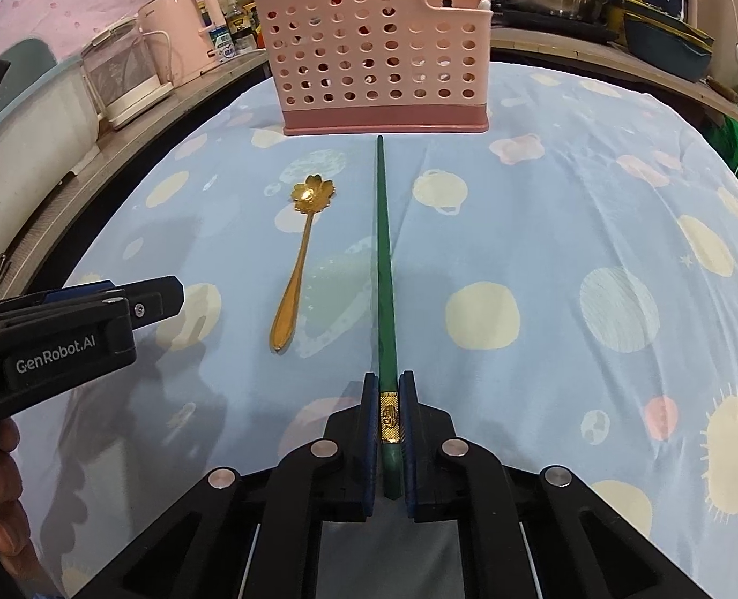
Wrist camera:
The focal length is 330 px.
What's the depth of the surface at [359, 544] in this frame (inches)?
About 3.7 in

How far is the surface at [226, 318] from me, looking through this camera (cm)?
About 16.4 cm

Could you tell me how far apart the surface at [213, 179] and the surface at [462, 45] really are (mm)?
About 229 mm

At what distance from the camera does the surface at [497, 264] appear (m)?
About 0.153 m

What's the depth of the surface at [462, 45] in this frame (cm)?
About 18.4 cm

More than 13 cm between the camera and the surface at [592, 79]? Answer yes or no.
Yes

